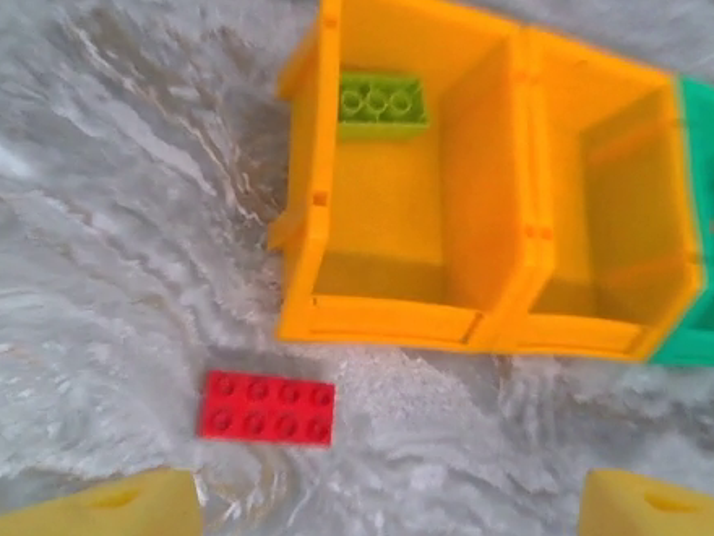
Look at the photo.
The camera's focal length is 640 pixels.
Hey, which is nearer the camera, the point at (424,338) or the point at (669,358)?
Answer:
the point at (424,338)
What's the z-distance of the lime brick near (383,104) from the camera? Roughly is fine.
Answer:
367 mm
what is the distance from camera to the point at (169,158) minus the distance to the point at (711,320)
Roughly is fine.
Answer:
-136 mm
